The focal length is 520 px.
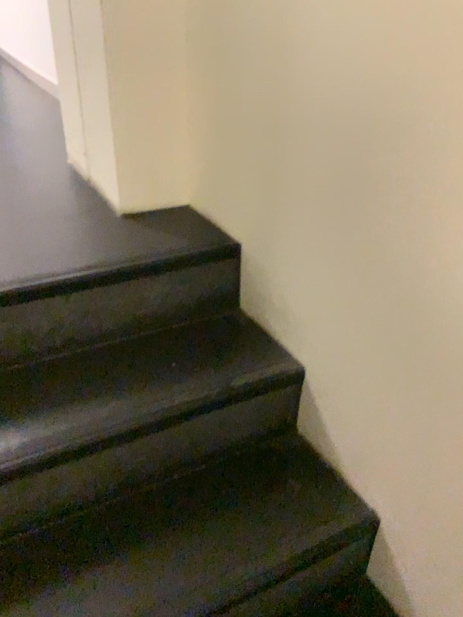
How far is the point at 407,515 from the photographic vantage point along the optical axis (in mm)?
860

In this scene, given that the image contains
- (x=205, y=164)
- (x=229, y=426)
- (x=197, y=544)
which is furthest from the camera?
(x=205, y=164)

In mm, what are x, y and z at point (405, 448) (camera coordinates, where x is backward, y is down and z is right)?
(-823, 233, 278)

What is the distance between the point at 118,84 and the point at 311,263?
2.01 feet

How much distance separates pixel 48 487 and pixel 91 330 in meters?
0.33

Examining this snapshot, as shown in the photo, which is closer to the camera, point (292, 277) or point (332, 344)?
point (332, 344)

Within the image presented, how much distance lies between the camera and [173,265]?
1.13m

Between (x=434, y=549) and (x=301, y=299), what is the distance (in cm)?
47

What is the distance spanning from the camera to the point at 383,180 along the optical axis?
73 cm

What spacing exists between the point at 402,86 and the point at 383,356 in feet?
1.29

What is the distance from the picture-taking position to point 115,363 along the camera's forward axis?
107cm

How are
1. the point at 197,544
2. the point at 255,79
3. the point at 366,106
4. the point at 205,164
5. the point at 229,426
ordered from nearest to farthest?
the point at 366,106 → the point at 197,544 → the point at 255,79 → the point at 229,426 → the point at 205,164

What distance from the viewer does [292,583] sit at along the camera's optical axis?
899mm

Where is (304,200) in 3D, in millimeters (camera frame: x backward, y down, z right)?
(-916, -180, 130)

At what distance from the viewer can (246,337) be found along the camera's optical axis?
1.15 meters

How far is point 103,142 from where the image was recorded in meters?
1.34

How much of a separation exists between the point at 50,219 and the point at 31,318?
1.32ft

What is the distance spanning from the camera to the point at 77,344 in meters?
1.09

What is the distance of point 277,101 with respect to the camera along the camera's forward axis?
0.92 m

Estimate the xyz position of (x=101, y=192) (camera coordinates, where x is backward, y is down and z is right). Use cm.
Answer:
(-144, -30, -36)

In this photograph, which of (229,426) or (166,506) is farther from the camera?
(229,426)

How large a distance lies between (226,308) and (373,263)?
19.9 inches

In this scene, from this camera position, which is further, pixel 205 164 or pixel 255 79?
pixel 205 164
